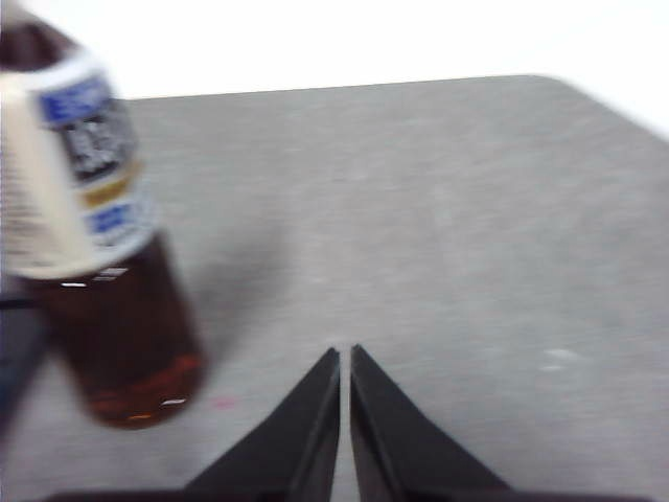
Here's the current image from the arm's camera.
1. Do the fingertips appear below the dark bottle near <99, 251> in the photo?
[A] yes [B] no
[A]
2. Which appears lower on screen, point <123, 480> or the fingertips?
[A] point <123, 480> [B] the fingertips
[A]
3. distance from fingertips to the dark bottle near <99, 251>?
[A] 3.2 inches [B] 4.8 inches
[B]
